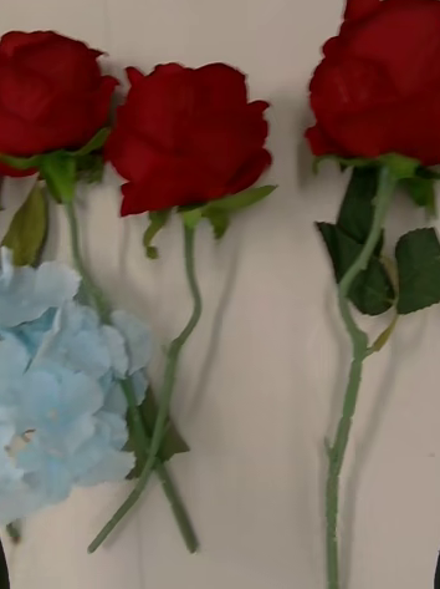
Input: Estimate depth: the spot at pixel 81,351. Answer in a sentence.
Output: The spot at pixel 81,351 lies at roughly 0.269 metres from the camera.
Input: How far would I have to move to get from the spot at pixel 170,456 to the spot at pixel 341,508 in a straight line? Answer in a sentence.
Output: The spot at pixel 341,508 lies at a distance from the spot at pixel 170,456 of about 0.104 metres.
Input: Which is farther out, the spot at pixel 50,240 or the spot at pixel 348,82? Answer in a sentence.
Output: Measured from the camera, the farther of the spot at pixel 50,240 and the spot at pixel 348,82 is the spot at pixel 50,240.
Input: camera to the spot at pixel 170,456 distance pls
Answer in a sentence.
Output: The camera depth at the spot at pixel 170,456 is 0.299 metres.
Input: What's the depth of the spot at pixel 341,508 in this frame? Answer in a sentence.
Output: From the viewpoint of this photo, the spot at pixel 341,508 is 0.260 metres away.
Input: Find the depth of the spot at pixel 151,226. Answer in a sentence.
Output: As far as I can tell, the spot at pixel 151,226 is 0.262 metres from the camera.
Input: For this image, determine the depth of the spot at pixel 78,95. Answer in a sentence.
Output: The distance from the camera to the spot at pixel 78,95 comes out to 0.248 metres.
Input: Find the real distance, not the image one, between the spot at pixel 348,82 and the spot at pixel 81,351. Answer in a sentence.
Output: The spot at pixel 348,82 and the spot at pixel 81,351 sit about 0.187 metres from each other.
